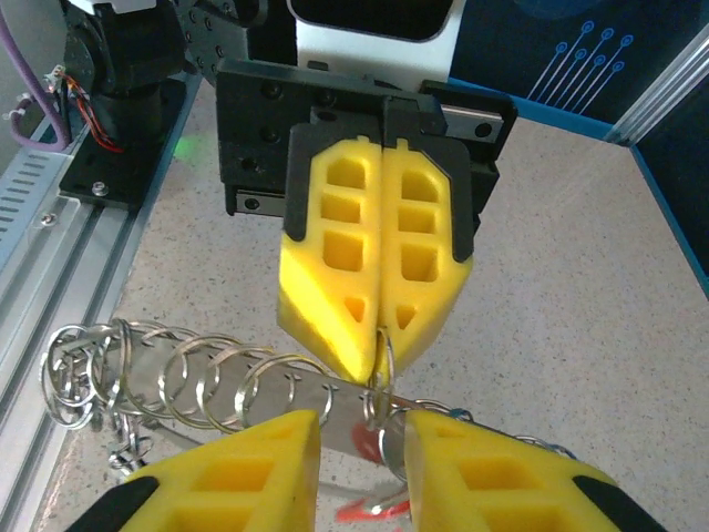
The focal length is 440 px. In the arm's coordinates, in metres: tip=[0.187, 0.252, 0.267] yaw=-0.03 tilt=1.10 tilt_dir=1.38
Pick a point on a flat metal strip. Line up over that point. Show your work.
Flat metal strip: pixel (321, 394)
Spot straight below the gripper: (346, 445)
Gap right in the picture ~ -0.007 m
Gap up in the picture ~ 0.012 m
Picture right, in the arm's axes = (cos(yaw), sin(yaw)) = (cos(-0.03), sin(-0.03)) = (1.000, -0.030)
Picture up, in the arm's axes = (-sin(yaw), cos(yaw)) = (0.030, 1.000)
Move = gap right * picture right + gap up * picture up = -0.007 * (1.000, -0.030) + 0.012 * (0.030, 1.000) = (-0.007, 0.012) m
New position = tip + move = (0.187, 0.252) + (-0.007, 0.012) = (0.180, 0.264) m
Distance to move = sqrt((-0.007)**2 + 0.012**2) = 0.014 m
Lined up before moving (within 0.02 m)? 0.014 < 0.02, so yes
